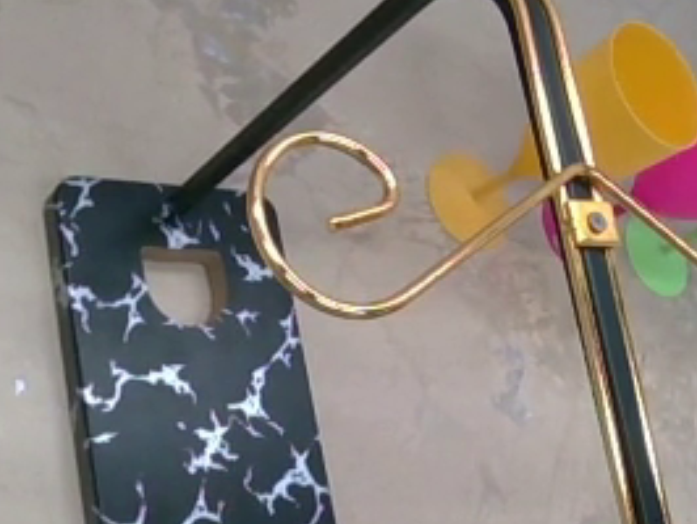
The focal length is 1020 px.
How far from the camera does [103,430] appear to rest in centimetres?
49.4

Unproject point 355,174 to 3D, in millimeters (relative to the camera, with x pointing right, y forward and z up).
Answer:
(3, 693, 57)

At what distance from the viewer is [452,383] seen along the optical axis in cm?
67.4

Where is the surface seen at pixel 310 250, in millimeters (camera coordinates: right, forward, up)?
(-25, 645, 6)

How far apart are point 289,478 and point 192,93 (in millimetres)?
246

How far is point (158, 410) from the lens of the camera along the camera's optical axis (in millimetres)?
517

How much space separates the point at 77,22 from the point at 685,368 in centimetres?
53.5

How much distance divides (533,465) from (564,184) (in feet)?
1.273

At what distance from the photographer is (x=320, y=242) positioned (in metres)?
0.652

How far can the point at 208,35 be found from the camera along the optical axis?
662 millimetres

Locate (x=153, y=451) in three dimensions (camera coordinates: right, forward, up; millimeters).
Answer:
(-100, 506, -96)

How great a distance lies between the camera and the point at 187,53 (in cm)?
64.7

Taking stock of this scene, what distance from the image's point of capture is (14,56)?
57.0cm

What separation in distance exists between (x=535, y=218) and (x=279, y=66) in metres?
0.233

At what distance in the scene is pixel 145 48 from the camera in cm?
62.8

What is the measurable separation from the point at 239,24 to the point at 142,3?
0.070m

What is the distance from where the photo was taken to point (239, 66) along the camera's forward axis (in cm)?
66.9

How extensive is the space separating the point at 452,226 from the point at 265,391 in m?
0.224
